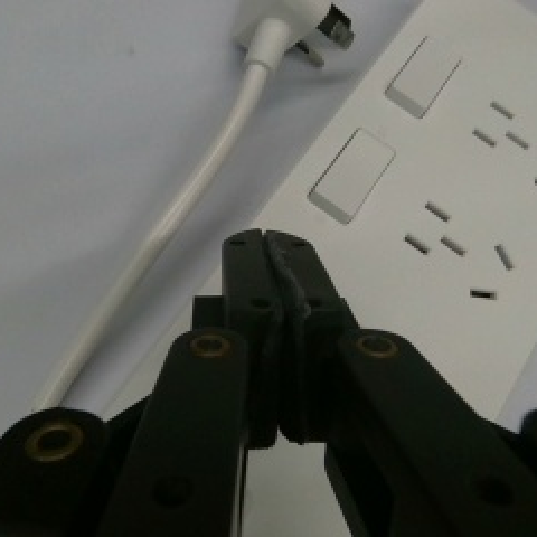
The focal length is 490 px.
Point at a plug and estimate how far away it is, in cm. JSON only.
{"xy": [274, 25], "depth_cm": 15.3}
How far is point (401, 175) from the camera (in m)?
0.143
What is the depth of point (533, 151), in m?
0.149
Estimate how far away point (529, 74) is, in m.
0.157
